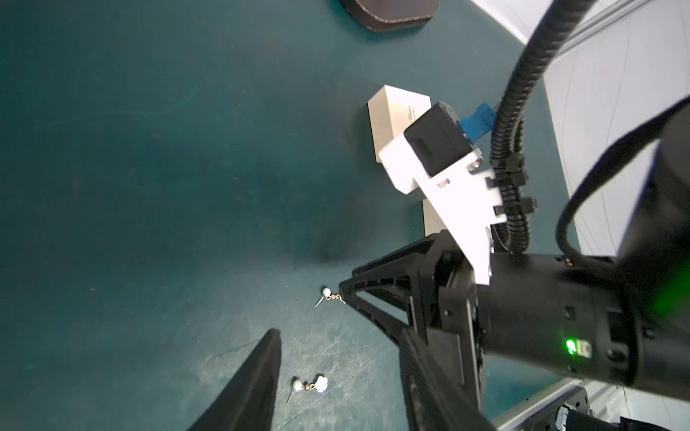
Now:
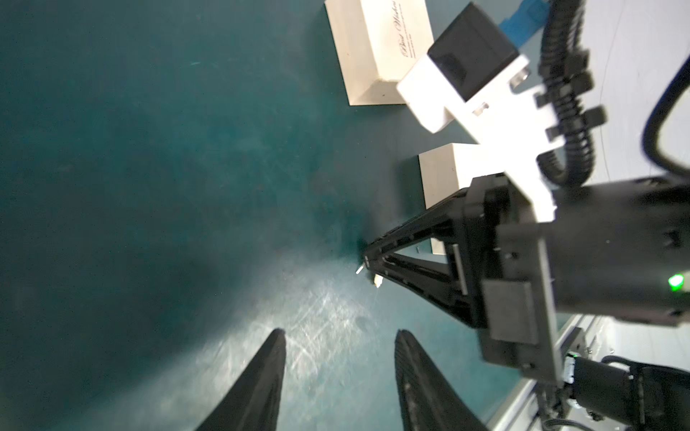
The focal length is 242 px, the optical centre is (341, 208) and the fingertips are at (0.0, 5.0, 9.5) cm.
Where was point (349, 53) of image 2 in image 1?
[379, 133]
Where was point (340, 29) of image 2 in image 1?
[374, 117]
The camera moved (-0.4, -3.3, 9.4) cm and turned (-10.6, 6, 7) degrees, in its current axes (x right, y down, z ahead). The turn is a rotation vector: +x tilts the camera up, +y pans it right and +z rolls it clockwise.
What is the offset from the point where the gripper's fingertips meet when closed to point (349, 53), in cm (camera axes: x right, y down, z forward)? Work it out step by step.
Match in image 1: (379, 133)
Lens distortion: small
With the camera's turn undone = (379, 133) rotated by (10.6, -6, -7) degrees = (342, 78)
Parallax in y = 78 - 53 = 25 px
Pixels from centre = 78 - 208 = -130 px
Depth = (focal length * move down - pixels from centre * move ahead) / parallax = (242 * (-3.3) - (-130) * 9.4) / 25 = (-798.6 - (-1222)) / 25 = 423.4 / 25 = 16.9 cm
Right of the camera ≈ 0.5 cm
Down from the camera ≈ -10.2 cm
Offset = (right, down, depth) - fingertips = (0.5, -10.2, 16.9) - (0.0, 5.0, 9.5) = (0.5, -15.2, 7.4) cm
Would closing now pinch that exact spot? no
